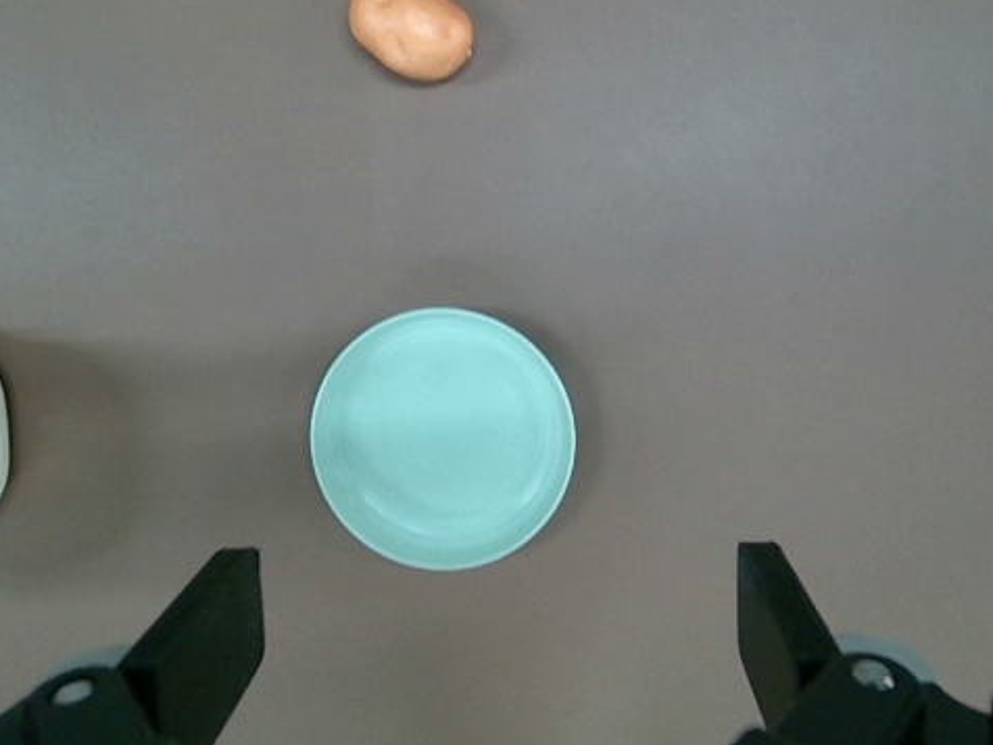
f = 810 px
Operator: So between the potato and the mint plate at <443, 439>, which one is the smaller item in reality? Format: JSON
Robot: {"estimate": "potato"}
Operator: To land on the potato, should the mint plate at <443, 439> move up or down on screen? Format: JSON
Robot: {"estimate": "up"}
